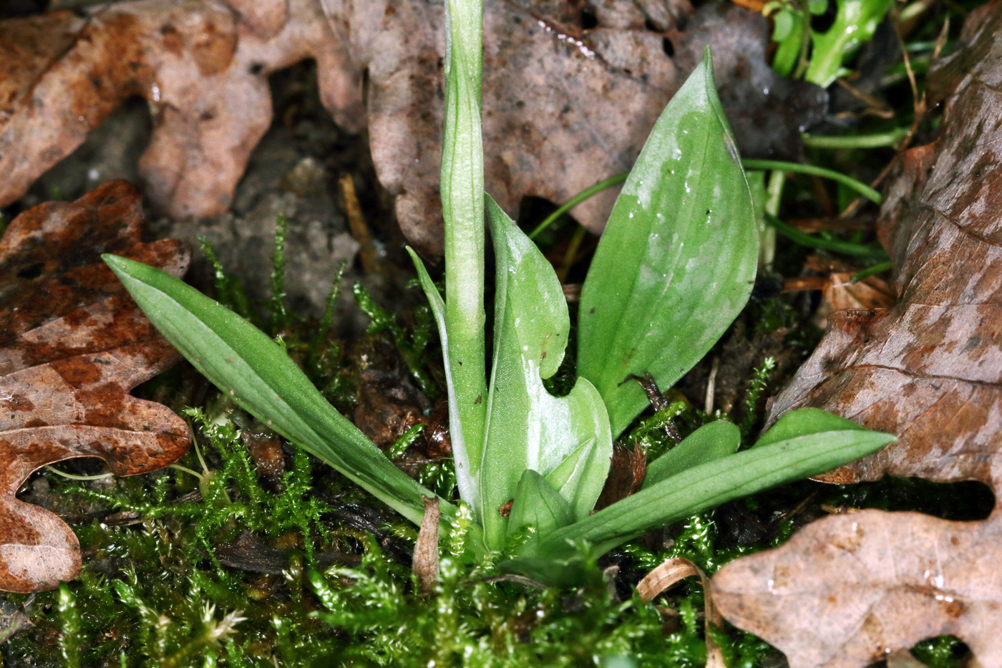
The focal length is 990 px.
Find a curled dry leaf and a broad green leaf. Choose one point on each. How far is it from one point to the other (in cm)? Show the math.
Curled dry leaf: pixel (427, 548), depth ~ 7.6 cm
Broad green leaf: pixel (668, 255), depth ~ 8.6 cm
Difference in the image plane ~ 3.1 cm
Depth difference = 8.6 - 7.6 = 1.0 cm
Distance = sqrt(difference in the image plane**2 + depth difference**2) = sqrt(3.1**2 + 1.0**2) = 3.3 cm
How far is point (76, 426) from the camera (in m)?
0.086
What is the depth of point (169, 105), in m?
0.112
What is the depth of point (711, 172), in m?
0.084
